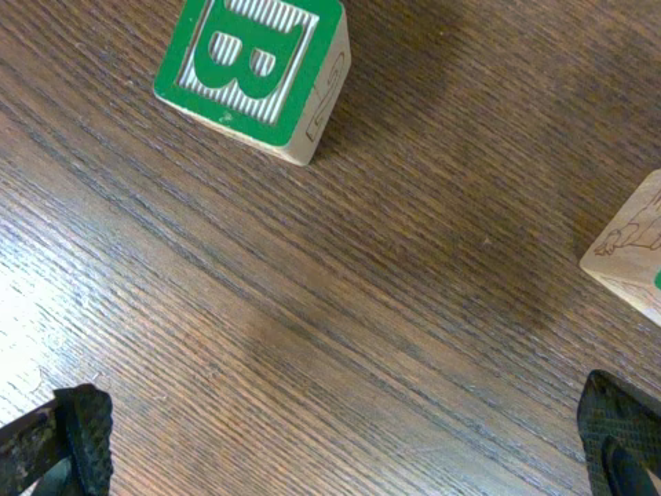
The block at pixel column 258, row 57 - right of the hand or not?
no
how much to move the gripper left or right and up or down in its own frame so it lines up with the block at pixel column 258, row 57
left: 0.013 m and up: 0.068 m
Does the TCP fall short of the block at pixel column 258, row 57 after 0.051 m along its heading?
no
